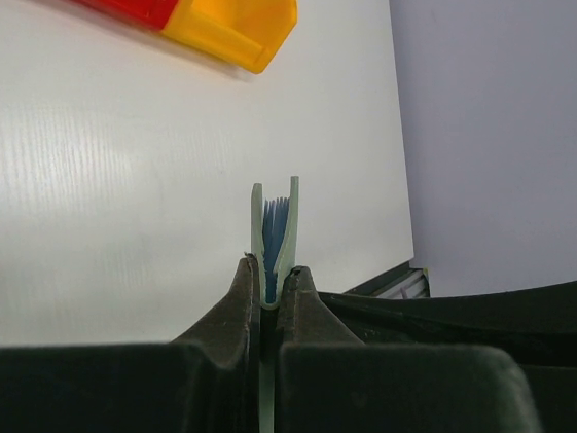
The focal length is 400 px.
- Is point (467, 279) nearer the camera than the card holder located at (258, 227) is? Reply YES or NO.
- NO.
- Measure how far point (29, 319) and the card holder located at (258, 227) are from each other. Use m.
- My estimate is 0.220 metres.
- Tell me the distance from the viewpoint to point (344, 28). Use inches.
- Depth: 24.7 inches.
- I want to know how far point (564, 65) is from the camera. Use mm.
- About 628 millimetres from the camera.
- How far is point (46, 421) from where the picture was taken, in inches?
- Its depth is about 1.2 inches.
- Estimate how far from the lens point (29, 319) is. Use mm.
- Close to 277 millimetres.
